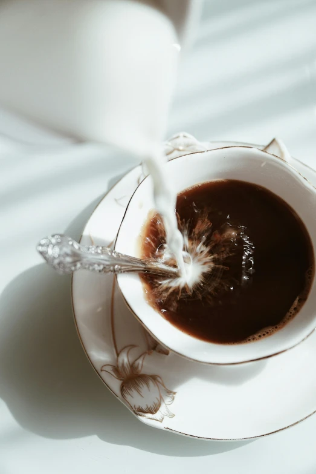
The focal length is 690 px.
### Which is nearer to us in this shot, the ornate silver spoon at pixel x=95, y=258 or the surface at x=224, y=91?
the ornate silver spoon at pixel x=95, y=258

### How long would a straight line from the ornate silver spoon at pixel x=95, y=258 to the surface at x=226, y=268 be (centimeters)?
8.3 centimeters

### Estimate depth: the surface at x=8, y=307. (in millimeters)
415 millimeters

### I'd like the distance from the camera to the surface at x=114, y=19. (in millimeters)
328 millimeters

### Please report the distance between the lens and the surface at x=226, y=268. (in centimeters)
37.6 centimeters

